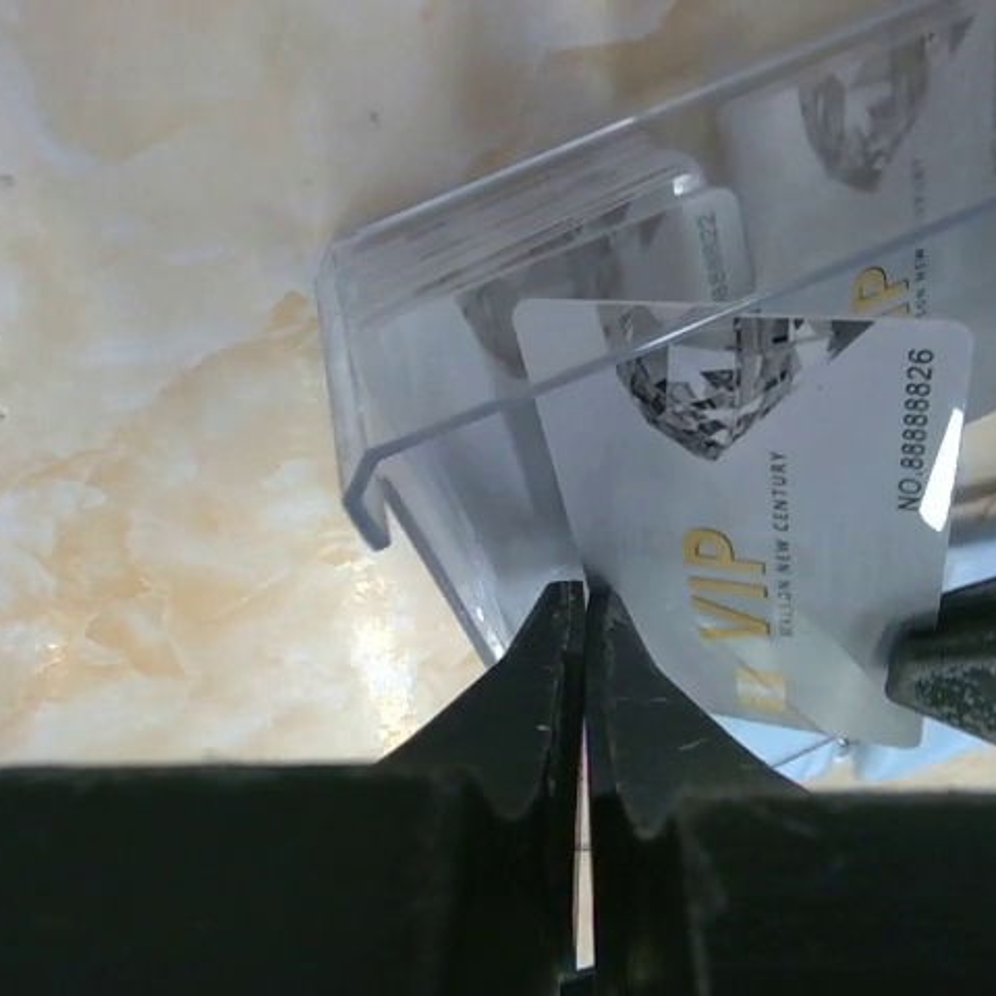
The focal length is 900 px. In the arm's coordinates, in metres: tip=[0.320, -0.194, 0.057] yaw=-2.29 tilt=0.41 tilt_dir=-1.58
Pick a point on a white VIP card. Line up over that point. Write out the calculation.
White VIP card: pixel (752, 451)
Going straight down, the gripper lands at: (517, 481)
Offset right in the image: about 0.017 m
Offset up in the image: about 0.039 m
Image right, in the arm's axes = (cos(yaw), sin(yaw)) = (cos(-2.29), sin(-2.29)) = (-0.659, -0.752)
Image up, in the arm's axes = (-sin(yaw), cos(yaw)) = (0.752, -0.659)
Move = offset right * image right + offset up * image up = 0.017 * (-0.659, -0.752) + 0.039 * (0.752, -0.659) = (0.018, -0.038) m
New position = tip + move = (0.320, -0.194) + (0.018, -0.038) = (0.338, -0.232) m
Distance to move = sqrt(0.018^2 + (-0.038)^2) = 0.042 m
Lined up before moving (within 0.02 m)? 0.042 >= 0.02, so no
